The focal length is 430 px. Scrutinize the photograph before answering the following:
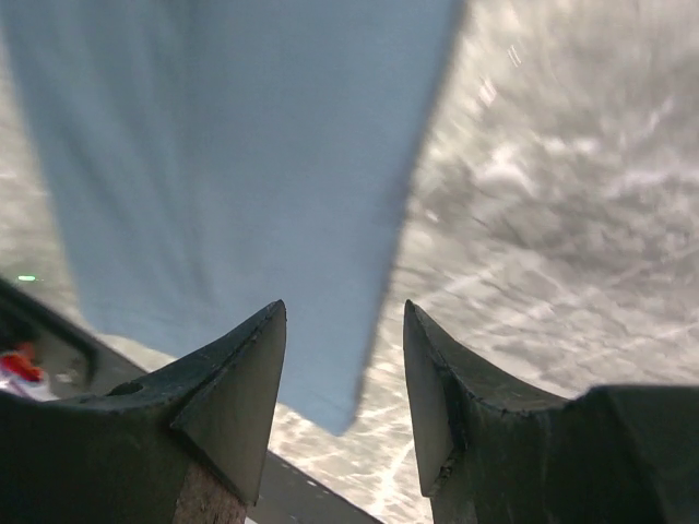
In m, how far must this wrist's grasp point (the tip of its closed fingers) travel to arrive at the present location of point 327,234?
0.076

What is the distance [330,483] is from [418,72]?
30.8cm

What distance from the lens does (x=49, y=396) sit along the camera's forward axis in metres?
0.437

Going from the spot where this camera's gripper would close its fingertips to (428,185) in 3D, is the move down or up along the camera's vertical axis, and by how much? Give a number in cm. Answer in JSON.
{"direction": "up", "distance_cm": 5.1}

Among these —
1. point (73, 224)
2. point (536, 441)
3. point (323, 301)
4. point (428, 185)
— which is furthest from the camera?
point (73, 224)

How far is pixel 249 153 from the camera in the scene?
0.687ft

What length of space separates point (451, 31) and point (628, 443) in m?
0.156

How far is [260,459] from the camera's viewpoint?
0.380ft

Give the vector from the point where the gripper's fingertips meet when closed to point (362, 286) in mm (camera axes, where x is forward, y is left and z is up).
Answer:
(78, -7, 4)

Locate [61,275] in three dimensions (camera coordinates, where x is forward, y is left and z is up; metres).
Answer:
(0.324, 0.226, -0.012)

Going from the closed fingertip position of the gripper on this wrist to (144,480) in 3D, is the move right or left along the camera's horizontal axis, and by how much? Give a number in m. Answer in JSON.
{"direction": "left", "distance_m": 0.024}

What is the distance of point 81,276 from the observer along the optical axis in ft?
1.036

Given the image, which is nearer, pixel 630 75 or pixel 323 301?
pixel 630 75

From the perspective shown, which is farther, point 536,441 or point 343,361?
point 343,361

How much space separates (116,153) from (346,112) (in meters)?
0.144

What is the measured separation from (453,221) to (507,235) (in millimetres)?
24

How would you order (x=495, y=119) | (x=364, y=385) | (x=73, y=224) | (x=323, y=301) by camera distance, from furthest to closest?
(x=73, y=224) > (x=364, y=385) > (x=323, y=301) > (x=495, y=119)

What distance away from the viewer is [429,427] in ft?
0.301

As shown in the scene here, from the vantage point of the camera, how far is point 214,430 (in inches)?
3.11

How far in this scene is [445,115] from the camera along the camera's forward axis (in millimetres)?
169

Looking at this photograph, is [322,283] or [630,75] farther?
[322,283]

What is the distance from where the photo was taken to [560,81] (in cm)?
15.0

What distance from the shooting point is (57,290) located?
0.338m

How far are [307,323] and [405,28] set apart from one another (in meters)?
0.165

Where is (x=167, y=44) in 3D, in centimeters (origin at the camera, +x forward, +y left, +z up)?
(19.4, 8.7, 9.9)

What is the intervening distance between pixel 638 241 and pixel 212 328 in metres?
0.248

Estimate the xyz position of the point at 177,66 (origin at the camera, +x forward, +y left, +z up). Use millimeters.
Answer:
(198, 84, 90)
